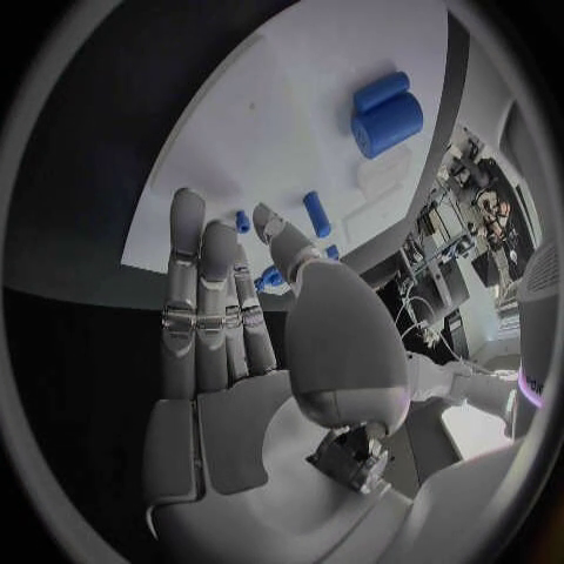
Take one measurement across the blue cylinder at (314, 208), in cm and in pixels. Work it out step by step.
Physical span ≈ 4.3 cm
Edges: (308, 192), (326, 236)
Span in pixels = √((326 − 308)² + (236 − 192)²) = 48 px
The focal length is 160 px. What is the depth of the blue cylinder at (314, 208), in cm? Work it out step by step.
Distance = focal length × physical span ÷ span in pixels = 160 × 4.3 ÷ 48 = 14.3 cm
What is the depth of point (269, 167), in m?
0.123
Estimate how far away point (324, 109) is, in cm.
9.3
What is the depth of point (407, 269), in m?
1.026
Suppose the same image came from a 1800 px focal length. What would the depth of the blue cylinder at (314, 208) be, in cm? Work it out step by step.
Distance = focal length × physical span ÷ span in pixels = 1800 × 4.3 ÷ 48 = 161.2 cm
